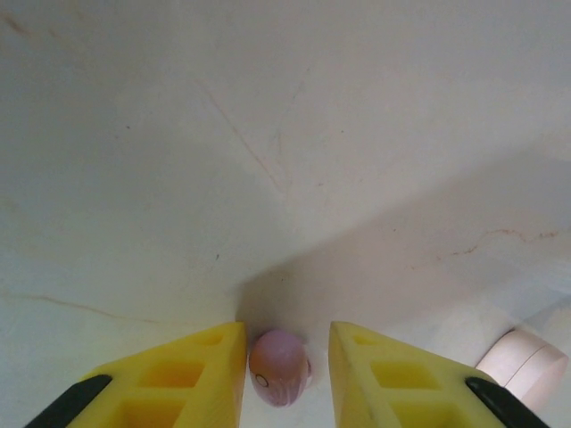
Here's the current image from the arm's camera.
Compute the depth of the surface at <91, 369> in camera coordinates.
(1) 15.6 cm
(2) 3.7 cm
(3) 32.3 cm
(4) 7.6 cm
4
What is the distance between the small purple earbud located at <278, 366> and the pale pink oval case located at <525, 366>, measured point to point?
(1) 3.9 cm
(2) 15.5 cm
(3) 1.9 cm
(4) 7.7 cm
2
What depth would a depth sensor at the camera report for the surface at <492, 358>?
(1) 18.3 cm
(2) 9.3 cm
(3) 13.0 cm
1
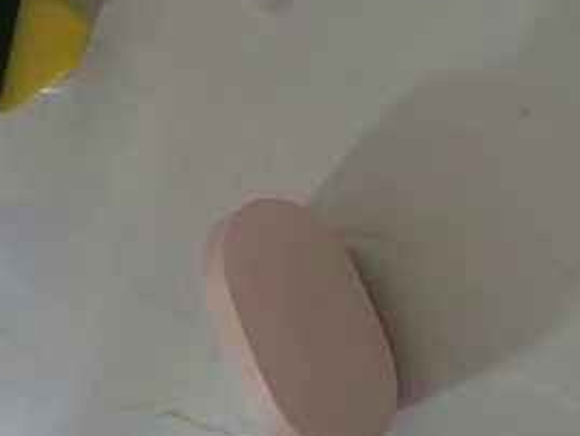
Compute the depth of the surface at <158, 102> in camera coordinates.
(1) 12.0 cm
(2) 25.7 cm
2
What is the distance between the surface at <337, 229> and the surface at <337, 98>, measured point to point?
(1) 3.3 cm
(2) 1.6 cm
1
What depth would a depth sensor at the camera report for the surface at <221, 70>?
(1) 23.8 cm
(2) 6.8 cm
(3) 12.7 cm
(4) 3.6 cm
1
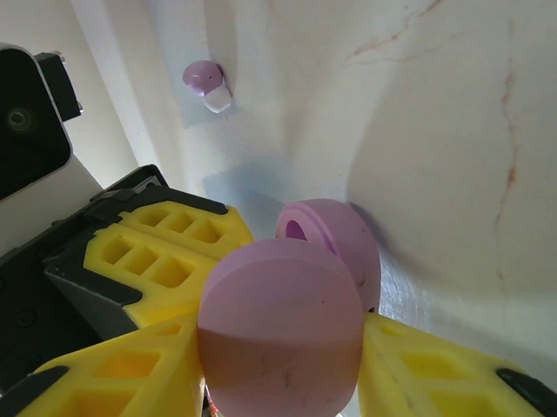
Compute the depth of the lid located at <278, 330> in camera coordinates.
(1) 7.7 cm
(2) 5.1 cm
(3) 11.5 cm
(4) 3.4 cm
1
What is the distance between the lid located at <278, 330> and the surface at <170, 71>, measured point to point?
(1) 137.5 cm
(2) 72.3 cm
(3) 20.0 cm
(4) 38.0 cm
3
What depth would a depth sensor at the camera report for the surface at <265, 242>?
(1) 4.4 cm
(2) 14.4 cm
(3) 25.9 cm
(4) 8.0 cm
4
